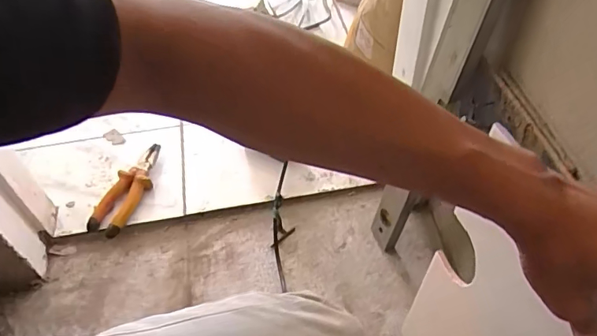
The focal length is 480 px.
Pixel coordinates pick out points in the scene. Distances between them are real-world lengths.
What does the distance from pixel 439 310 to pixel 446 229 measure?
258 mm

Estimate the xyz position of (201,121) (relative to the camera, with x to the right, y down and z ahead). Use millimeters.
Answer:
(-59, -29, 294)

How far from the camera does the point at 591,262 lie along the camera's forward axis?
11.41 inches

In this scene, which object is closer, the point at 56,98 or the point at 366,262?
the point at 56,98

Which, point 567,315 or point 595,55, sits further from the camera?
point 595,55

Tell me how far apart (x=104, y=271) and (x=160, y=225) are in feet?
0.374

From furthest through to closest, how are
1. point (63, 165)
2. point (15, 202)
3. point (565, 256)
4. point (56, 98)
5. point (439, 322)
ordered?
point (63, 165)
point (15, 202)
point (439, 322)
point (565, 256)
point (56, 98)

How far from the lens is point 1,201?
702mm

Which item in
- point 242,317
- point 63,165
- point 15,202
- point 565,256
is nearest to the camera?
point 565,256

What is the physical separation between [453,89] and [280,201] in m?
0.391

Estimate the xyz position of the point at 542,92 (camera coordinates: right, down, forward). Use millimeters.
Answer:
(238, -73, 470)

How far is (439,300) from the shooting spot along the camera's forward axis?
0.560 meters

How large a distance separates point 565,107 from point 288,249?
1.586ft

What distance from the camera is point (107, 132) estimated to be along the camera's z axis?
3.079 feet

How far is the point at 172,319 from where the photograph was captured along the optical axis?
46.9 cm

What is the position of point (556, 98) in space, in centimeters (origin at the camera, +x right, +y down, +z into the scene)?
(24.2, -6.5, 45.2)

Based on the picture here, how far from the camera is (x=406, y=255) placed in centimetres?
79.6

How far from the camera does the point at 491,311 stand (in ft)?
1.597

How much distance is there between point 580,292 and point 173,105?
276 mm

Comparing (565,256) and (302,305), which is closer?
(565,256)

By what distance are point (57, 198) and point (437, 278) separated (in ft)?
2.176

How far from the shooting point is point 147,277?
0.782m

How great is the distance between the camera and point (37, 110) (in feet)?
0.727
